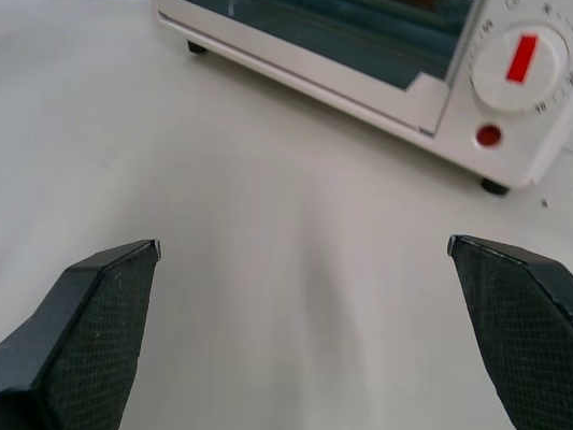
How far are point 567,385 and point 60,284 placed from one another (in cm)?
8.3

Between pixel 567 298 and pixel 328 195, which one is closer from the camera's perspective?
pixel 567 298

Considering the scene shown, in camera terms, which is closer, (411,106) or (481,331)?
(481,331)

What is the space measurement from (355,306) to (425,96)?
137 millimetres

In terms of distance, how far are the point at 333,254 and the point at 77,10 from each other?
1.348ft

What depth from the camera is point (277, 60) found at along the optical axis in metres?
0.297

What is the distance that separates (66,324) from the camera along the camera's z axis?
2.48 inches

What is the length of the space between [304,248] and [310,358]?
0.213ft

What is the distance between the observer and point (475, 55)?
0.227 meters

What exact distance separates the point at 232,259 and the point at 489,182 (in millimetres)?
169

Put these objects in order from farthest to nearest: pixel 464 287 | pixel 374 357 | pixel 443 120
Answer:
pixel 443 120 > pixel 374 357 > pixel 464 287

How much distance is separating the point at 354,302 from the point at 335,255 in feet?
0.108

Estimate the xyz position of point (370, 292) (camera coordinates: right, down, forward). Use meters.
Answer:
(0.039, 0.036, 0.197)

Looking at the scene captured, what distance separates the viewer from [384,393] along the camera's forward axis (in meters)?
0.156

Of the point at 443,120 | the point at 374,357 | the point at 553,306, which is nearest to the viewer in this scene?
the point at 553,306

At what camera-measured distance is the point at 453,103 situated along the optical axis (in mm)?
246

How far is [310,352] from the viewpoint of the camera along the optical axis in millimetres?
172

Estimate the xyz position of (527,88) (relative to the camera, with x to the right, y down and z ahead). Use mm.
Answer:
(121, -64, 213)

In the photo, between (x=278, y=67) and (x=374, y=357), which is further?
(x=278, y=67)

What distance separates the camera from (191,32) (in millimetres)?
335

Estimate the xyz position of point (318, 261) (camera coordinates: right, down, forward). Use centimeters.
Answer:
(1.6, 2.4, 21.4)

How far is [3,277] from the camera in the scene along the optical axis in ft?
0.632

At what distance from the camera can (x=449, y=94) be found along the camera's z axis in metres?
0.245
